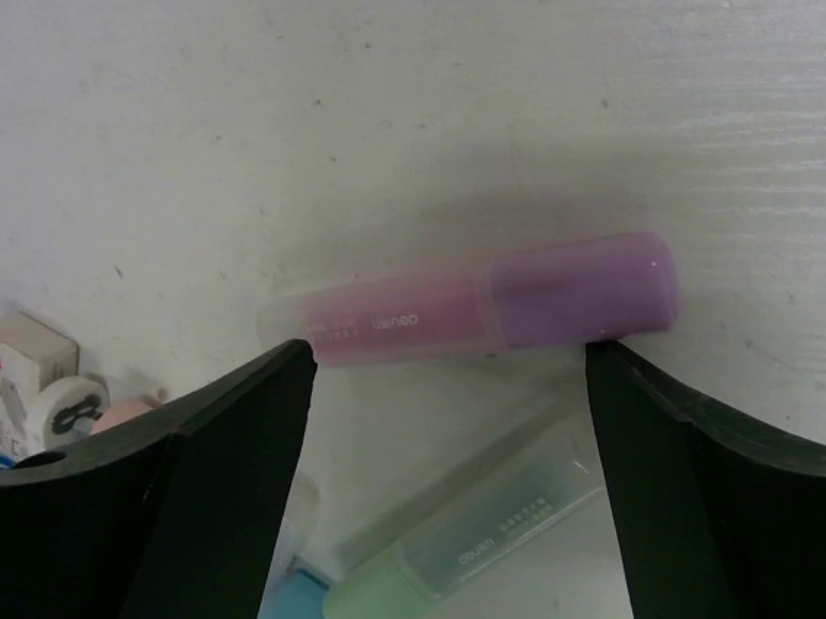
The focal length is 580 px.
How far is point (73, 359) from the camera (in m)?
0.211
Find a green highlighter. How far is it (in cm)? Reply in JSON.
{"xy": [466, 548], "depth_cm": 16.4}
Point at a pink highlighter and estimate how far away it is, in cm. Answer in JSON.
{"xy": [481, 305], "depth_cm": 14.5}
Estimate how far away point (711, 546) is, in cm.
7.3
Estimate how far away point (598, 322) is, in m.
0.137
